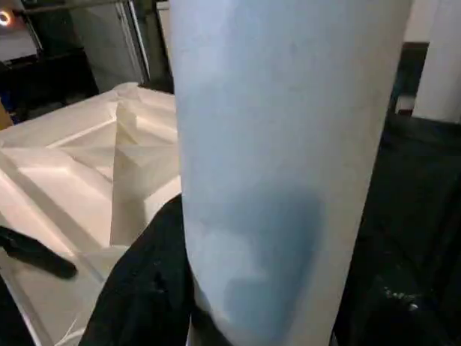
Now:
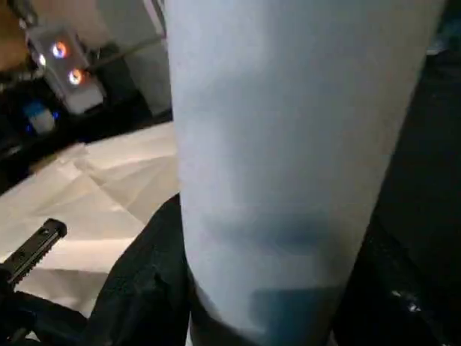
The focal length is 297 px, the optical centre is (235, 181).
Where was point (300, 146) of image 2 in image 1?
out of view
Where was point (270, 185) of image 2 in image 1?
out of view
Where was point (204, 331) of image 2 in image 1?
on the gripper
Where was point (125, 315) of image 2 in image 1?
on the gripper
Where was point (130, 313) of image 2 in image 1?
on the gripper
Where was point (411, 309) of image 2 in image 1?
on the gripper
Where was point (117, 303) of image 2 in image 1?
on the gripper
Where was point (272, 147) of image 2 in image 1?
out of view
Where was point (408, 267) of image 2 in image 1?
on the gripper
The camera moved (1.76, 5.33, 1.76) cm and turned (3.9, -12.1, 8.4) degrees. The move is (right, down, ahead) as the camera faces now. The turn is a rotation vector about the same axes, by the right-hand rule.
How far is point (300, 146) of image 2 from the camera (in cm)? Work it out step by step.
Match in image 1: out of view, so can't triangulate
Depth ≈ 4.8 cm
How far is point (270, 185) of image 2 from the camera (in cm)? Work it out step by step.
Match in image 1: out of view, so can't triangulate
Depth ≈ 5.1 cm
